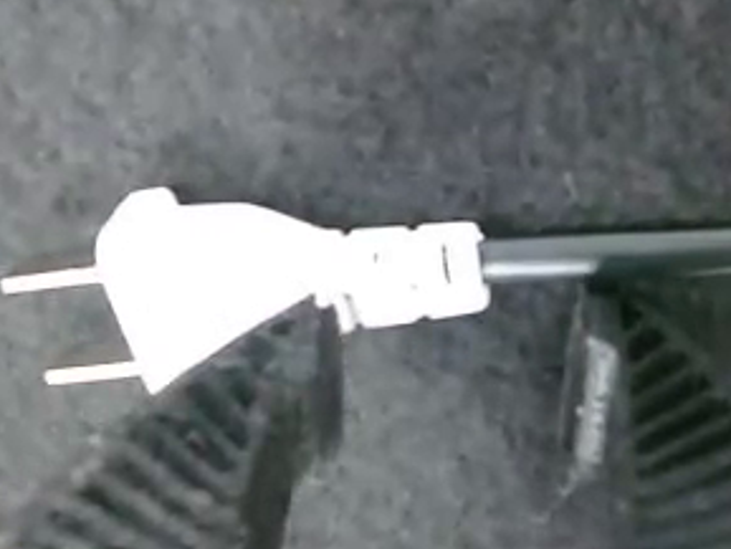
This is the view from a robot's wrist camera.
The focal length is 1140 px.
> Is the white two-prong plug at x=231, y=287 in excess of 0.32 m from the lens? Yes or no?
No
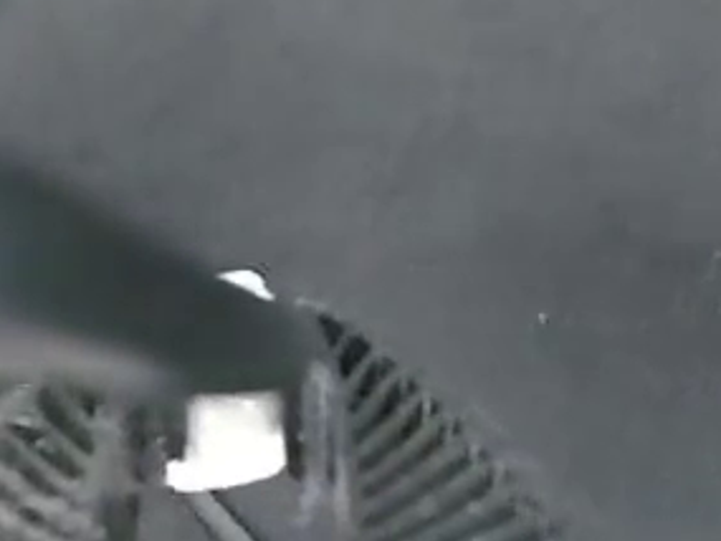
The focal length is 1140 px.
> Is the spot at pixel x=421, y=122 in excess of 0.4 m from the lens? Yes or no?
No
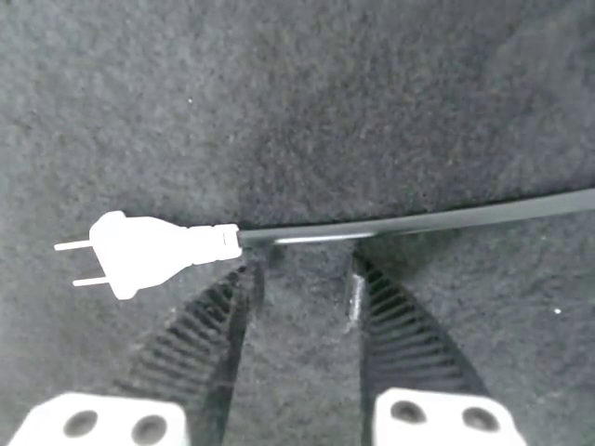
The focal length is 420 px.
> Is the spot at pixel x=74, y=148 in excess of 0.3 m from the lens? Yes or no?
No
